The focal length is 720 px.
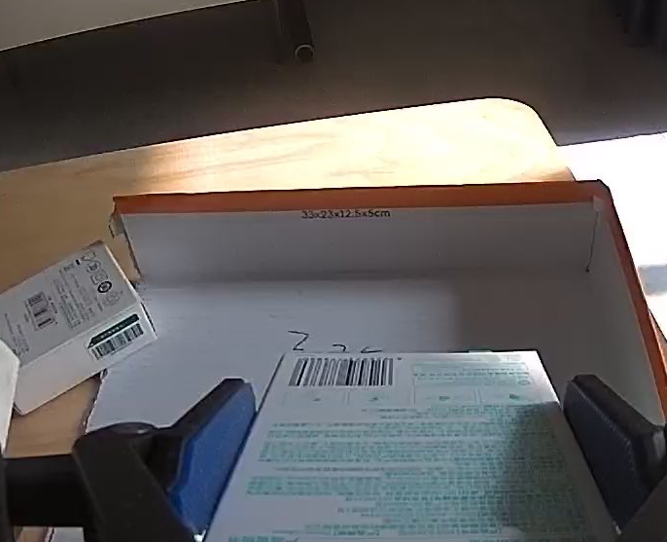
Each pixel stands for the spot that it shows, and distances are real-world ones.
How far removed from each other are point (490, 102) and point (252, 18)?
116.5 cm

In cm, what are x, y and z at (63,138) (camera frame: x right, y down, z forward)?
(-49.0, -23.0, 123.8)

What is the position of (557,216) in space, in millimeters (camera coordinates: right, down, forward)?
(97, -23, 305)

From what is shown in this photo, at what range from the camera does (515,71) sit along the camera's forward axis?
4.033 feet

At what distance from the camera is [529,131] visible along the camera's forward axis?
1.369ft

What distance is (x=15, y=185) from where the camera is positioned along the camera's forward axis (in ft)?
1.46

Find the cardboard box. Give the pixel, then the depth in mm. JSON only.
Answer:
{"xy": [361, 251], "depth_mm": 329}

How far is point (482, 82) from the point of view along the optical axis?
1211 mm

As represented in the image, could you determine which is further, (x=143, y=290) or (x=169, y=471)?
(x=143, y=290)

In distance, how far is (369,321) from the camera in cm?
31.7

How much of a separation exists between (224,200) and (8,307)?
0.377 feet

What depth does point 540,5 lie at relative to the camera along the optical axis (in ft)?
4.62

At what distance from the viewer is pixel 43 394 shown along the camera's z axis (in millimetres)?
301

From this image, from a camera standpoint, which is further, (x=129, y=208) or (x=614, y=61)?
(x=614, y=61)

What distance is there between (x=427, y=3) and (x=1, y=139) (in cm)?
90.8

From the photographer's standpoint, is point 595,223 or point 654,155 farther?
point 654,155

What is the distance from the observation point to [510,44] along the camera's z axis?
1300mm

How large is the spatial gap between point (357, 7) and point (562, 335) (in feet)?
4.33
